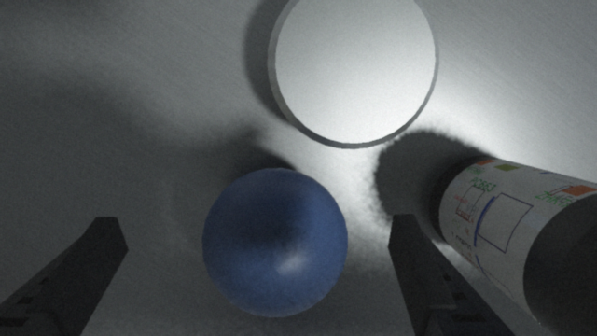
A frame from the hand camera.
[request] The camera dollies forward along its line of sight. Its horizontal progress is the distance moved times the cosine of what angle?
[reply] 79°
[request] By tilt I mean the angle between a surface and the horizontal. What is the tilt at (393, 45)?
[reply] 0°
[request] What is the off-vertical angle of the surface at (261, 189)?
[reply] 28°
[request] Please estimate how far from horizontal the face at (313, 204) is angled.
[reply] 56°
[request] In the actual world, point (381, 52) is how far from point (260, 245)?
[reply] 4 in
